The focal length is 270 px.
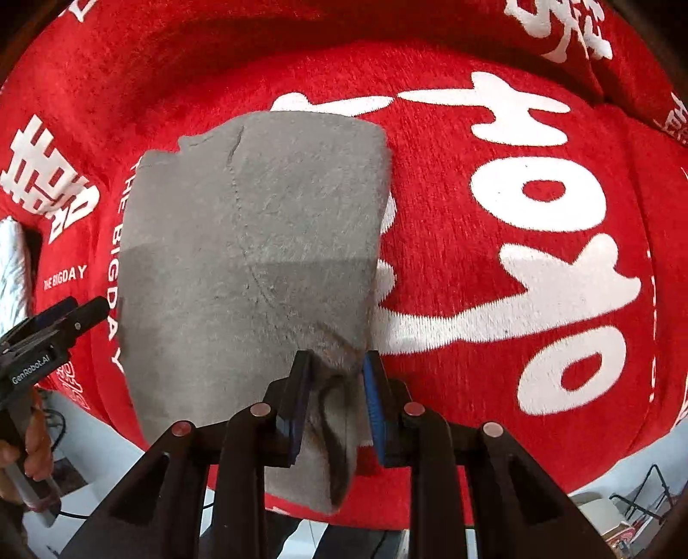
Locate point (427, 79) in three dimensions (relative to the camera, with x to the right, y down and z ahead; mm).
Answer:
(85, -206, 184)

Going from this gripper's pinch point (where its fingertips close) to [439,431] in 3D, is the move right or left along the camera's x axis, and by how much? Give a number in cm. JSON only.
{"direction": "right", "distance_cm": 2.9}

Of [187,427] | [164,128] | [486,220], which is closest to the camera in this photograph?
[187,427]

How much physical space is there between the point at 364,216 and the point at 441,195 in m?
0.075

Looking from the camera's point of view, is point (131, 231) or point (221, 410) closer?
point (221, 410)

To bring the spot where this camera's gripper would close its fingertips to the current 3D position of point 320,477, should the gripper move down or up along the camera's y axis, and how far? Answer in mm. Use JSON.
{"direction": "down", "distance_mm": 70}

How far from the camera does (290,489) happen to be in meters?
0.131

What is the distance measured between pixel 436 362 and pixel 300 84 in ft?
0.947

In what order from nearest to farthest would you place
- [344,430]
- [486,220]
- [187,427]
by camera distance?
1. [187,427]
2. [344,430]
3. [486,220]

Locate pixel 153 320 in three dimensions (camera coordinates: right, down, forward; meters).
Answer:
(-0.142, 0.021, 0.167)

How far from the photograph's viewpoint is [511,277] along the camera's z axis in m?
0.154

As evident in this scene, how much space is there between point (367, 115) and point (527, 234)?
0.528ft

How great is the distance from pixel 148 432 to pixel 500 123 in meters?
0.422

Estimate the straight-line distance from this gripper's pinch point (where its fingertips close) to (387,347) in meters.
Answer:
0.051

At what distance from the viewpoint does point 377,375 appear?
3.97 inches

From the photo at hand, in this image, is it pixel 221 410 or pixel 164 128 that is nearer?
pixel 221 410

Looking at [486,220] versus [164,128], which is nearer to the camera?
[486,220]

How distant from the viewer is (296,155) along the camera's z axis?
150mm

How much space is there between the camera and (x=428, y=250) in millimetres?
170

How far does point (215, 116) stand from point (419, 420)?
0.344 m

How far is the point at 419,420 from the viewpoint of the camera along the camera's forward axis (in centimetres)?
7.3

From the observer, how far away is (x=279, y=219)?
0.142 metres

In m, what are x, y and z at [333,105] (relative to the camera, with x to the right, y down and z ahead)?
(-0.005, -0.172, 0.200)

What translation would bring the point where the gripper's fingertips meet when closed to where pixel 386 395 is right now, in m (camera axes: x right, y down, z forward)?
(0.016, 0.000, -0.041)

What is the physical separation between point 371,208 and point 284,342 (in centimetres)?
8.4

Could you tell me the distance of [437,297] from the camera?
0.543ft

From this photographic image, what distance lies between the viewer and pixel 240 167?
6.20 inches
